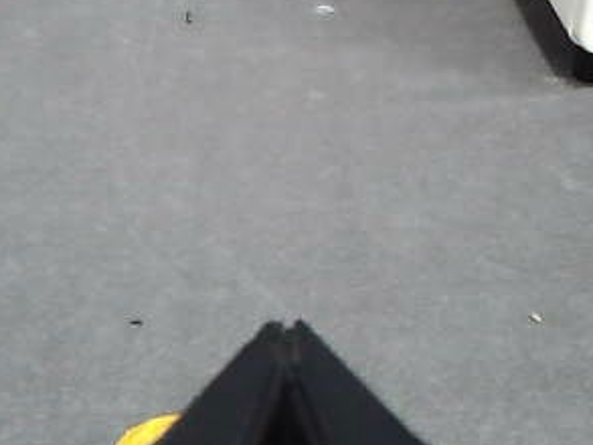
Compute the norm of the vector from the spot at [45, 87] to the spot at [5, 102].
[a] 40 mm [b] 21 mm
b
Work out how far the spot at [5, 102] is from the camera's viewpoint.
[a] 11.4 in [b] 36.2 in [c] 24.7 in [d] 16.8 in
d
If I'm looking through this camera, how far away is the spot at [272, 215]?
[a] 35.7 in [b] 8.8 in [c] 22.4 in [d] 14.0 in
d
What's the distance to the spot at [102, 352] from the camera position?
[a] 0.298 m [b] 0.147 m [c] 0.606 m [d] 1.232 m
a
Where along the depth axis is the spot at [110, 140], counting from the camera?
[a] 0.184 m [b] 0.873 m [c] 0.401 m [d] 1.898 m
c
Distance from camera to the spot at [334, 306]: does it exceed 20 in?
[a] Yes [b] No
b
